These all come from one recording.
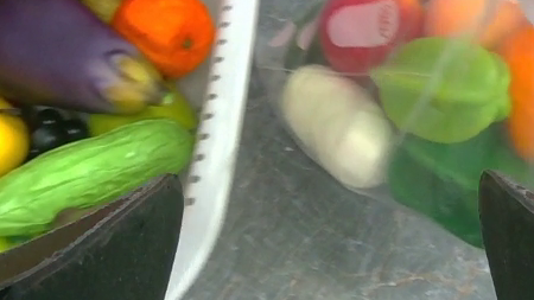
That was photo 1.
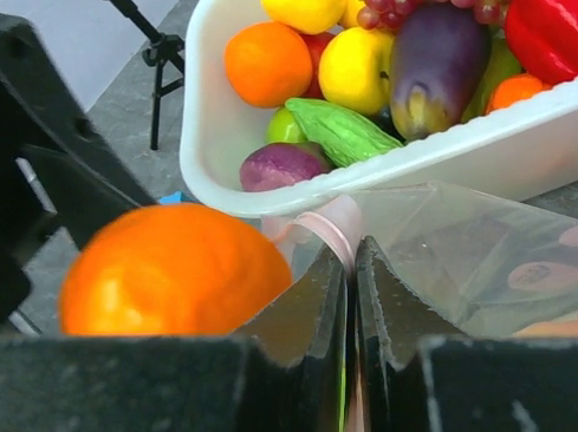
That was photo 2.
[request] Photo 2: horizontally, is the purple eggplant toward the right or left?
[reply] right
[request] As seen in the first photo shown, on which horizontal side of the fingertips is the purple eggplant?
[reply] left
